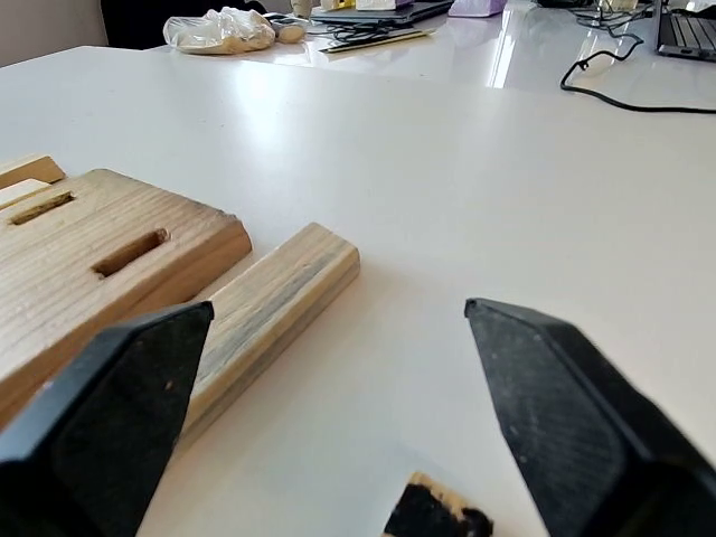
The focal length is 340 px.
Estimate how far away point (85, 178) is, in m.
0.22
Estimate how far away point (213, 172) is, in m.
0.27
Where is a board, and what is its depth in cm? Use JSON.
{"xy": [270, 304], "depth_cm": 14.8}
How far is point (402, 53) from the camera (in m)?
0.53
